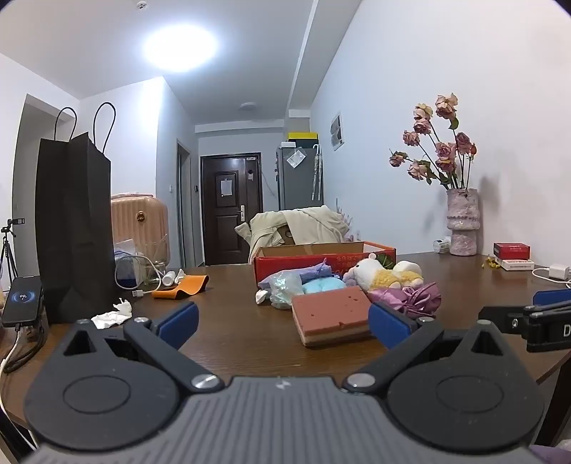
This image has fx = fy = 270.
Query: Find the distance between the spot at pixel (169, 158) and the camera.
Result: 3.16 m
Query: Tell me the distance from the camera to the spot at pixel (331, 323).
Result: 0.30 m
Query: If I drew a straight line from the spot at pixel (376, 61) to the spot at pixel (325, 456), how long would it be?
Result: 1.95 m
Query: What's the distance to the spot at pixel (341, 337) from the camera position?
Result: 0.30 m
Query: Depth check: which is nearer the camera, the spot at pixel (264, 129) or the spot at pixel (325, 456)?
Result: The spot at pixel (325, 456)
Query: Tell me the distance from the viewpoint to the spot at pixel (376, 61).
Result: 1.42 m
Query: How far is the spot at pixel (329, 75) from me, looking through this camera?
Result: 2.52 m
